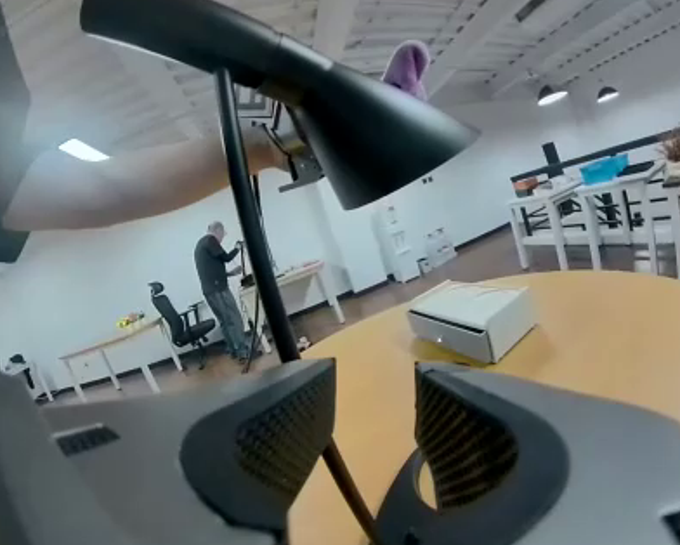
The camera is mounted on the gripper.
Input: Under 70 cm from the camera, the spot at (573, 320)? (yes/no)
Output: yes
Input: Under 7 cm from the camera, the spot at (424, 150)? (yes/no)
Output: no
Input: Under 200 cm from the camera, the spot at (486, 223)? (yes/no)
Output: no
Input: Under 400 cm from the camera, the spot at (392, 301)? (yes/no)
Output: yes
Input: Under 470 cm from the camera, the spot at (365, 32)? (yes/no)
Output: yes
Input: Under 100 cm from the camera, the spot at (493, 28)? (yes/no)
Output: no
